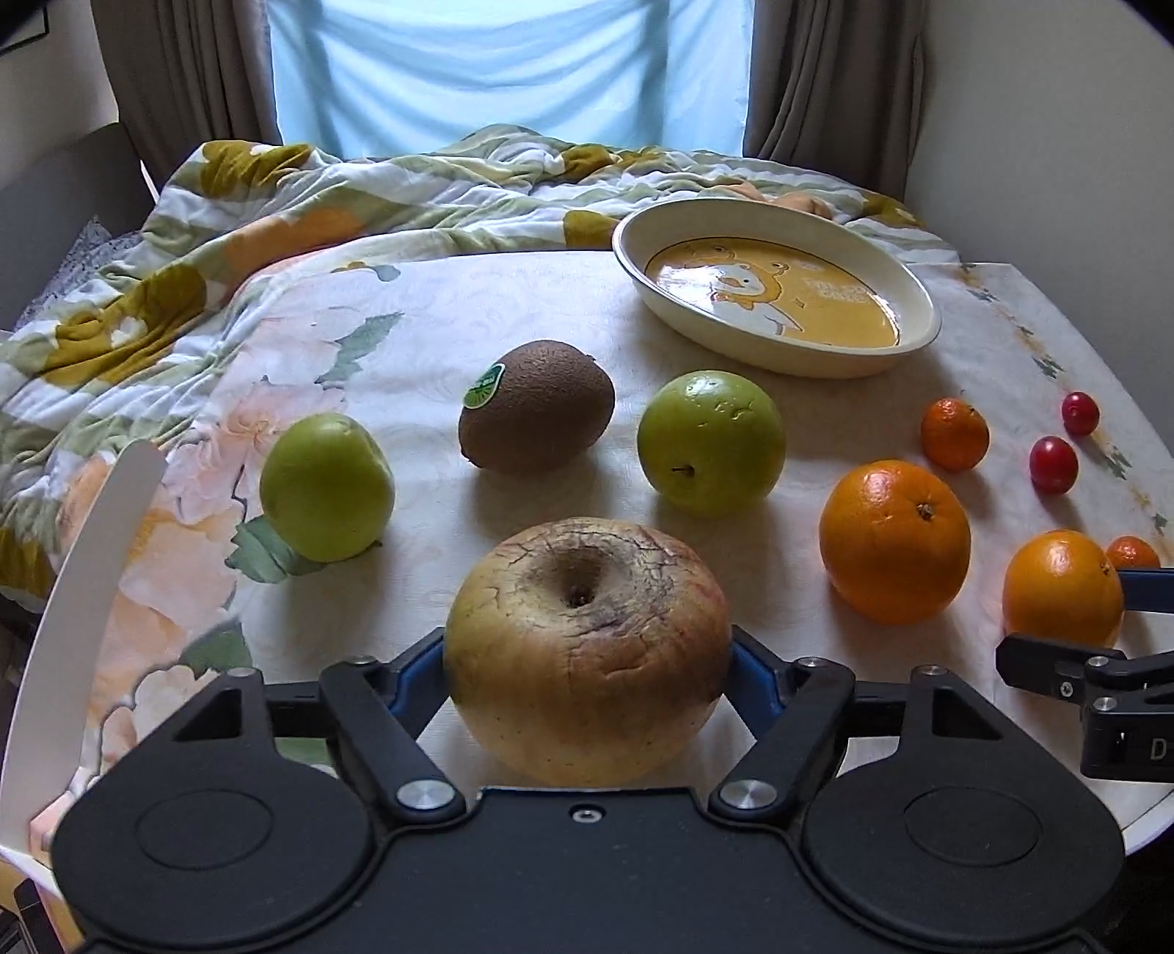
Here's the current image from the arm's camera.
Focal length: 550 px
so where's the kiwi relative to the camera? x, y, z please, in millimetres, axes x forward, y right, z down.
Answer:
(191, -17, -34)
